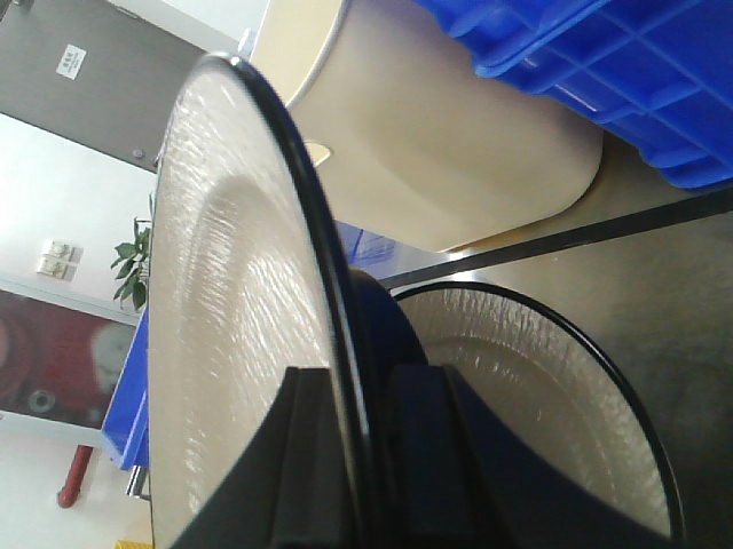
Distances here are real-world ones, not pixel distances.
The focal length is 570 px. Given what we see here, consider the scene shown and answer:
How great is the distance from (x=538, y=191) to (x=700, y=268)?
0.126 meters

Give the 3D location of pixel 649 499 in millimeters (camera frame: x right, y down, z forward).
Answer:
(117, 99, 233)

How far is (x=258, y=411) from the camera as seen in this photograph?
0.695ft

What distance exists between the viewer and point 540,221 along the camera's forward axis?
0.450 m

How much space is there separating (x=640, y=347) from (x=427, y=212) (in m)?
0.202

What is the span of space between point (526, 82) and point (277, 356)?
0.618 feet

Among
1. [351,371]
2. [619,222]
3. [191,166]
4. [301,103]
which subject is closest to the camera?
[351,371]

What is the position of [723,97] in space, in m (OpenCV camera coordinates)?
(0.162, -0.072, 0.257)

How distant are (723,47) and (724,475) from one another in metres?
0.189

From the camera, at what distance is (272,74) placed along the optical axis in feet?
1.594

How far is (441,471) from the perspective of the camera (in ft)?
0.281

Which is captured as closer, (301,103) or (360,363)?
(360,363)

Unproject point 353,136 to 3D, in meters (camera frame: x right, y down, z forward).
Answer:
(-0.007, -0.080, 0.374)

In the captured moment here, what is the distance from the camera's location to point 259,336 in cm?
20.9

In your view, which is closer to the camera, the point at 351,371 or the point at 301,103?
the point at 351,371

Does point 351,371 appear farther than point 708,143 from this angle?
No

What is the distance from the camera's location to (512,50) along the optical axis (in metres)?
0.264

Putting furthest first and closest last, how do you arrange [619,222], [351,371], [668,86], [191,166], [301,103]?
[619,222] → [301,103] → [668,86] → [191,166] → [351,371]

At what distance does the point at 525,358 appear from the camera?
28.8 cm

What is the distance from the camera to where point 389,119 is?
36.3 centimetres

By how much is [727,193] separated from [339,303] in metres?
0.304

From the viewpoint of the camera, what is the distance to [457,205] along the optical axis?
455 millimetres

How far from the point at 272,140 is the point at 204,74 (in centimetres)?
5.5
